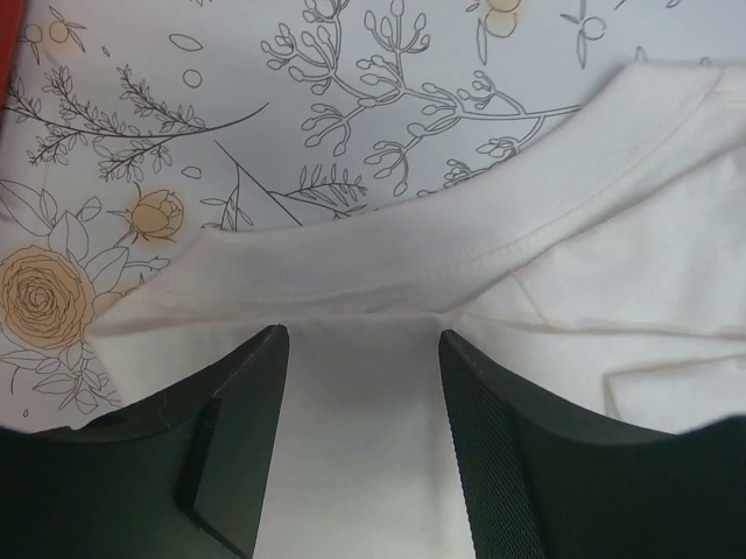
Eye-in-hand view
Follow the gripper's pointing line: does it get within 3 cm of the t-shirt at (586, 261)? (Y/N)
N
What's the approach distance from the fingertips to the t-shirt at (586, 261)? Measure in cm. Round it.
It's 2 cm.
